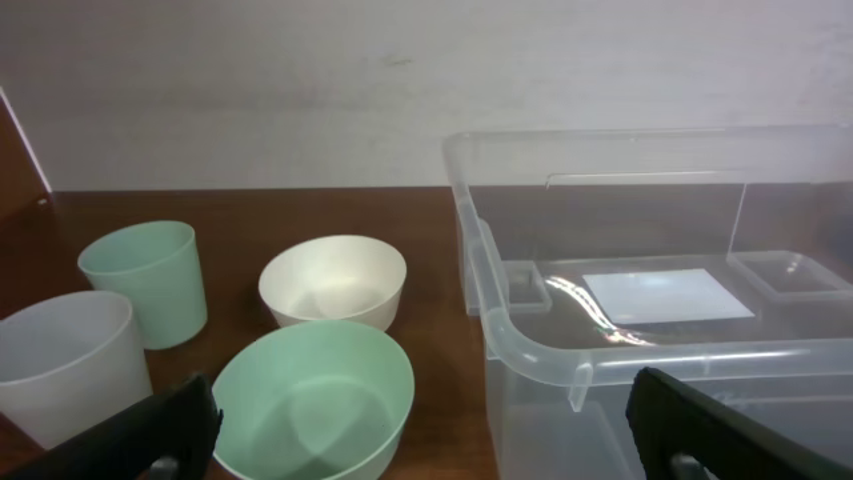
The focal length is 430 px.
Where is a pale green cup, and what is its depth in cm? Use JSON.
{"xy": [152, 279], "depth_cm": 30.7}
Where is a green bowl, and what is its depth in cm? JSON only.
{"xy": [315, 388], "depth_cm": 30.6}
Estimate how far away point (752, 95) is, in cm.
56.7
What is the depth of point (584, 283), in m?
0.412
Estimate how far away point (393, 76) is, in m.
0.560
